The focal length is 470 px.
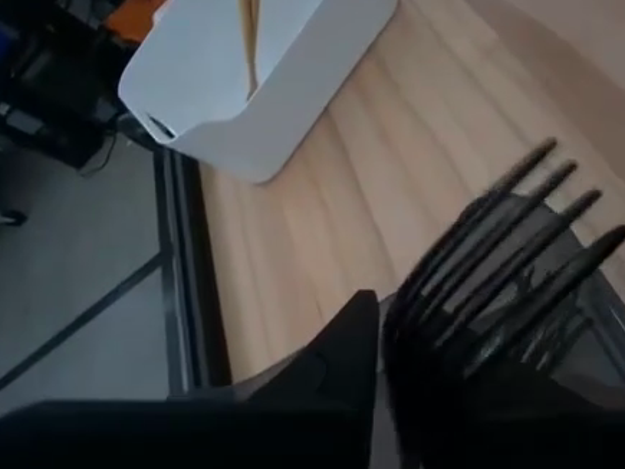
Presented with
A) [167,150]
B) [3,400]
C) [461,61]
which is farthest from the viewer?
[3,400]

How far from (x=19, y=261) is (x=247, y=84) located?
9.652 ft

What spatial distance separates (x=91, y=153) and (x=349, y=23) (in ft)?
8.981

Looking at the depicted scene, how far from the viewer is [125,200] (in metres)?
2.297

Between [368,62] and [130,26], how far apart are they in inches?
88.74

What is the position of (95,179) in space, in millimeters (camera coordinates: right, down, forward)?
(-1154, -296, 2590)

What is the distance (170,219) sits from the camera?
1.249ft

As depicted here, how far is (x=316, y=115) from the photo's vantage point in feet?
1.097

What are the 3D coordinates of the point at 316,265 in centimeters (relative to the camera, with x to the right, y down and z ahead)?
(0.3, 1.9, 29.2)

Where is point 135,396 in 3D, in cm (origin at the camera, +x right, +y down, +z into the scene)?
(-63.5, 58.5, 173.6)

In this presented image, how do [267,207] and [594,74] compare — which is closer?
[594,74]

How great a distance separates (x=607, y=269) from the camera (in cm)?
18.8

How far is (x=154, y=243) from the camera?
6.609 ft

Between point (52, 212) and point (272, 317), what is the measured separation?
2873 mm

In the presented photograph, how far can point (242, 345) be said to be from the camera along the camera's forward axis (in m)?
0.309

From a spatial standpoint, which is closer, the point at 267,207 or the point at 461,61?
the point at 461,61

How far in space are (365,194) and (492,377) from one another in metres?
0.228

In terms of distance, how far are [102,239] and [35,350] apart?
2.043ft

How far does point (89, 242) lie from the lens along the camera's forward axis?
237.2cm

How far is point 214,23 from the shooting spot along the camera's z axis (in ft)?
1.214

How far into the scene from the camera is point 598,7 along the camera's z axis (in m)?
0.230

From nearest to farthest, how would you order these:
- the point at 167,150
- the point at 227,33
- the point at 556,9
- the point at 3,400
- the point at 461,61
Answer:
the point at 556,9, the point at 461,61, the point at 227,33, the point at 167,150, the point at 3,400

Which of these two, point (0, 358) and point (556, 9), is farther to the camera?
point (0, 358)
